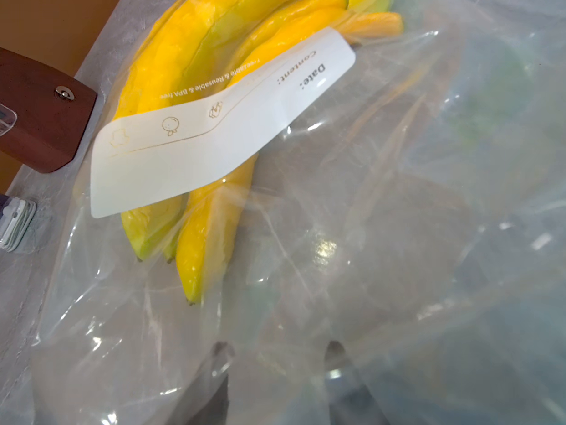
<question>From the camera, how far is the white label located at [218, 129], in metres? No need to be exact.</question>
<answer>0.17 metres.</answer>
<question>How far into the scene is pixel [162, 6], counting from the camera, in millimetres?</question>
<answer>Estimated at 405 millimetres.</answer>
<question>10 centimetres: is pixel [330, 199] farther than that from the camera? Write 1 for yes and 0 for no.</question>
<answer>1</answer>
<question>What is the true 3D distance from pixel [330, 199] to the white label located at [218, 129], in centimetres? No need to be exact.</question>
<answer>Around 7 centimetres.</answer>
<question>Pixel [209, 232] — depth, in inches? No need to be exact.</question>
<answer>Estimated at 7 inches.</answer>
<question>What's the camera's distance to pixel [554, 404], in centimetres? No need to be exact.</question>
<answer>10 centimetres, roughly.</answer>
